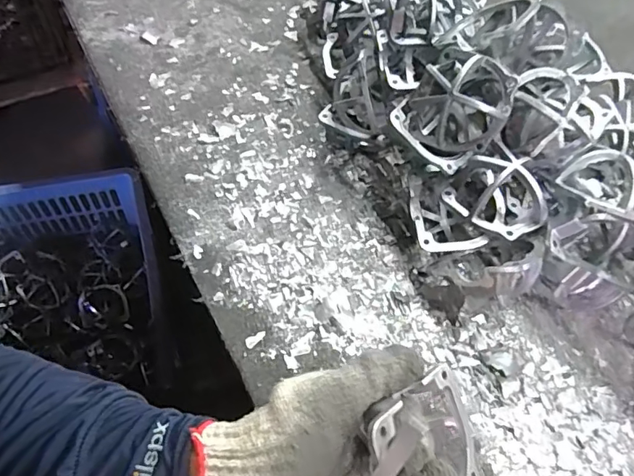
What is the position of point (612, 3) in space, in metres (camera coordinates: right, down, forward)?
(0.411, -0.326, 0.739)

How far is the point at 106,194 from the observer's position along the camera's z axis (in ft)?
3.156

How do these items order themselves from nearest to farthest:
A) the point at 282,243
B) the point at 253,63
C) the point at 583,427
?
1. the point at 583,427
2. the point at 282,243
3. the point at 253,63

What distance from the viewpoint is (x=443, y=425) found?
0.998 feet

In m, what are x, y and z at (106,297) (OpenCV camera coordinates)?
(-0.427, 0.120, 0.976)

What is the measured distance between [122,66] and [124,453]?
1.537 ft

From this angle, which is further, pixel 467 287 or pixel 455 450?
pixel 467 287

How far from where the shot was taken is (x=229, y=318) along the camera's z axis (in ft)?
1.371

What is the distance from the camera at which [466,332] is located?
0.428 m

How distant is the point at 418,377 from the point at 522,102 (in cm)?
30.0

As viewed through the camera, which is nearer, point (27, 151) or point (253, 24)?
point (253, 24)

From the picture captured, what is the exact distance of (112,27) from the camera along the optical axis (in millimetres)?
625

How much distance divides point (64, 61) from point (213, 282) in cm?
136.3

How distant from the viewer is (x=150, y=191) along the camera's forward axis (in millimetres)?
488

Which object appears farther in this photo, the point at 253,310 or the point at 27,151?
the point at 27,151

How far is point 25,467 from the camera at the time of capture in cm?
28.0

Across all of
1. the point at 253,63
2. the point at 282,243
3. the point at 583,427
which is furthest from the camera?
the point at 253,63

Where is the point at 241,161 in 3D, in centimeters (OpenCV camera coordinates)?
(-8.0, -7.9, 51.6)

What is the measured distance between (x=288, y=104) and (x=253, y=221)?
16.9cm

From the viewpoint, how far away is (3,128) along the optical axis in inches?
57.11

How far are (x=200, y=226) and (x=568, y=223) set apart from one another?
321 millimetres

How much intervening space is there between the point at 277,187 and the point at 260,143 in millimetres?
64

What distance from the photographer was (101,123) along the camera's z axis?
1.516 metres
